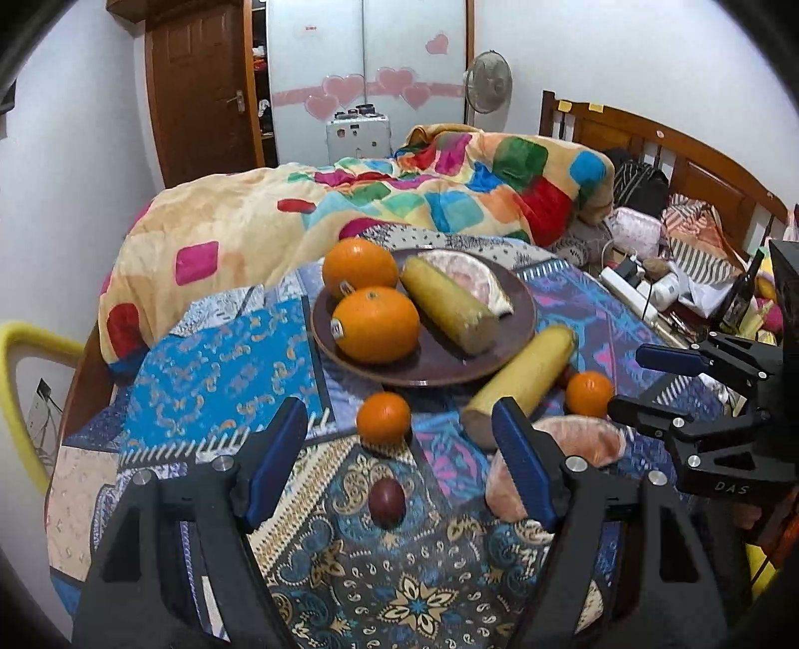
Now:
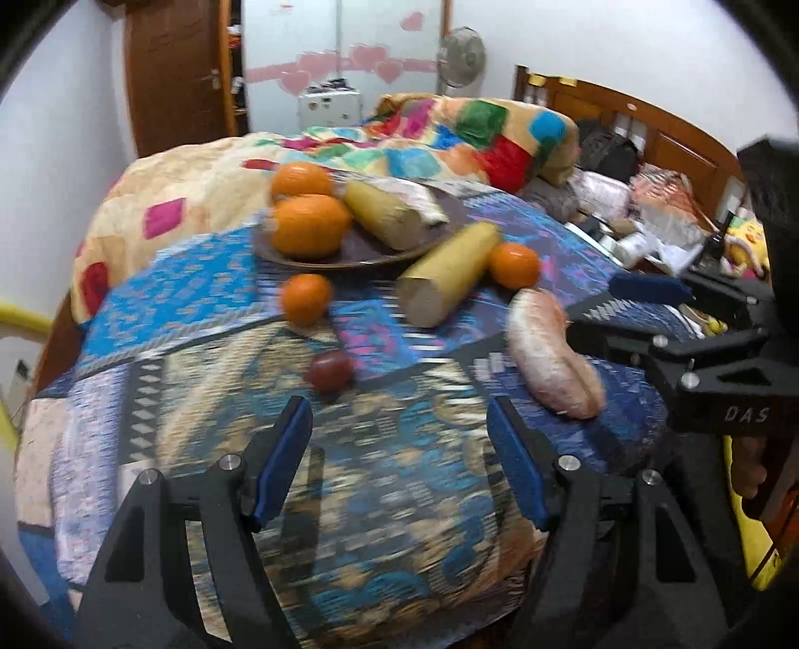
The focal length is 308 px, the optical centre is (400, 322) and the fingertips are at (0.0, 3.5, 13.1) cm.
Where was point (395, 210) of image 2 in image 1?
[471, 316]
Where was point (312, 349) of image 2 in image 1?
[394, 472]
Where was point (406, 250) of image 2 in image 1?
[479, 357]
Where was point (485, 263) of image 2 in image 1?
[558, 375]
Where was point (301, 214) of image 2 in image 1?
[373, 320]
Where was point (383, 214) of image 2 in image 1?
[458, 319]
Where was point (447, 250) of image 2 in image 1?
[525, 371]
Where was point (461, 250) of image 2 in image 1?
[539, 373]
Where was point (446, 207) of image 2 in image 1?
[510, 292]
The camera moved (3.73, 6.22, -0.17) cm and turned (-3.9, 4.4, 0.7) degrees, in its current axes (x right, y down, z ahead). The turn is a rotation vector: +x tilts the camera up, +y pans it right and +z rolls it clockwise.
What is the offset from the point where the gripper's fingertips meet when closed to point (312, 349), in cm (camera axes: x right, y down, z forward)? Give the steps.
Match in image 1: (394, 472)
Lens distortion: too large to triangulate
Estimated depth ~ 17.5 cm
Right of the camera ~ -5.2 cm
Down from the camera ~ 1.6 cm
From the fingertips = (right, down, depth) - fingertips = (-5.2, 1.6, 17.5) - (0.0, 3.5, 13.1) = (-5.2, -1.9, 4.4) cm
Is that point where the fingertips would close? no
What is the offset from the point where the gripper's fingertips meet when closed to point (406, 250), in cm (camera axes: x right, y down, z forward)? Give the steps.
Match in image 1: (479, 357)
Lens distortion: small
Corrected for the turn = (479, 357) rotated by (3.9, -4.4, -0.7) degrees = (454, 335)
Disparity in y = 335 - 250 = 85 px
Pixels from centre = 335 - 322 = 13 px
Depth = (focal length * move down - pixels from centre * move ahead) / disparity = (308 * 6.22 - 13 * (-0.17)) / 85 = (1915.76 - (-2.21)) / 85 = 1917.97 / 85 = 22.6 cm
Right of the camera = (x - centre x) * depth / focal length = (406 - 400) * 22.6 / 308 = 0.4 cm
Down from the camera = (y - centre y) * depth / focal length = (250 - 322) * 22.6 / 308 = -5.3 cm
From the fingertips = (right, down, depth) - fingertips = (0.4, -5.3, 22.6) - (0.0, 3.5, 13.1) = (0.4, -8.8, 9.5) cm
Is that point where the fingertips would close? no
